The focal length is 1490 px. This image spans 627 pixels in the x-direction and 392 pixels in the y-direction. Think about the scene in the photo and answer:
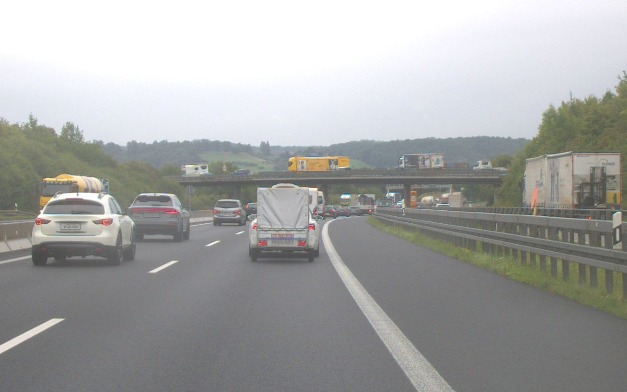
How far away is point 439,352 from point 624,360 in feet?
5.97

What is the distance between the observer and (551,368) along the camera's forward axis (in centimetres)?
1356

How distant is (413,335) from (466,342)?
68 cm

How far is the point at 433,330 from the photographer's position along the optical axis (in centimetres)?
1697

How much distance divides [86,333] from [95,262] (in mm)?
16212

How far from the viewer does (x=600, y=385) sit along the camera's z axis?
12.3 meters

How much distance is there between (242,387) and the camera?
39.5 feet

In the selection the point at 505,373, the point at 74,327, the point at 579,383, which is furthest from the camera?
the point at 74,327

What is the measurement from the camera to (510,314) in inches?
776

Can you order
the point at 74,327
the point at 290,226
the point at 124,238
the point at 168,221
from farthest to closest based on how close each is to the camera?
the point at 168,221
the point at 290,226
the point at 124,238
the point at 74,327

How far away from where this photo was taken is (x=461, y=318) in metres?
19.1

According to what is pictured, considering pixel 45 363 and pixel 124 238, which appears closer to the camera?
pixel 45 363

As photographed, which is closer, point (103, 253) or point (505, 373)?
point (505, 373)

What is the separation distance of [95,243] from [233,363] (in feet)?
63.0

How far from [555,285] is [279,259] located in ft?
35.0

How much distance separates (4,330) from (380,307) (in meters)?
5.80

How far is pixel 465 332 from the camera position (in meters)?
16.9

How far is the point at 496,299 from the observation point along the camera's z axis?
22.6 metres

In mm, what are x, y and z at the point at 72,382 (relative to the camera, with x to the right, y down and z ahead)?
(-1964, 1513, 12146)

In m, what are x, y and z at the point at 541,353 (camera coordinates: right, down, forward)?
(2.25, 1.54, 14.78)

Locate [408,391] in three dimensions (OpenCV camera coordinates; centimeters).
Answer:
(74, 152, 1167)

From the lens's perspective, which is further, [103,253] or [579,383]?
[103,253]

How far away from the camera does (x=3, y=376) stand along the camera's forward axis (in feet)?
41.2
